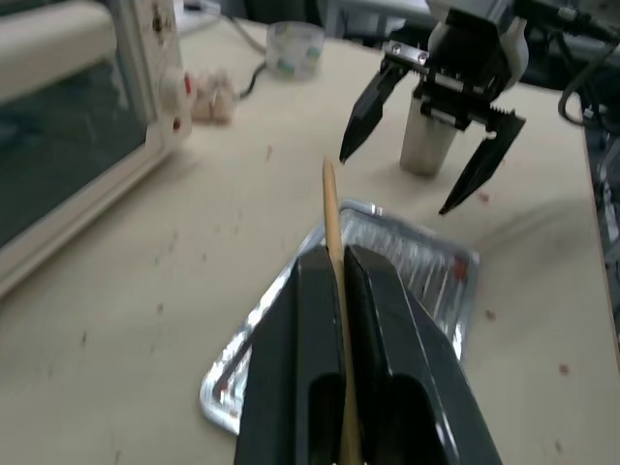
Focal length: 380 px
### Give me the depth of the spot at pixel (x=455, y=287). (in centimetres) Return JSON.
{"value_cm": 30.9}

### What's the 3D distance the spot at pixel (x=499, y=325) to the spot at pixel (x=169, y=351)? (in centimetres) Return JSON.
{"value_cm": 23.8}

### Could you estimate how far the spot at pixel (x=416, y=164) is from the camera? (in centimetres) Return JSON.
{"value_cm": 42.7}

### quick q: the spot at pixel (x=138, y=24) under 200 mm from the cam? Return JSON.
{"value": false}

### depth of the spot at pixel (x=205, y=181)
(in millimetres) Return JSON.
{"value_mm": 385}

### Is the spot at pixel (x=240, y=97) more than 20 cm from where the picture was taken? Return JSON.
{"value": true}

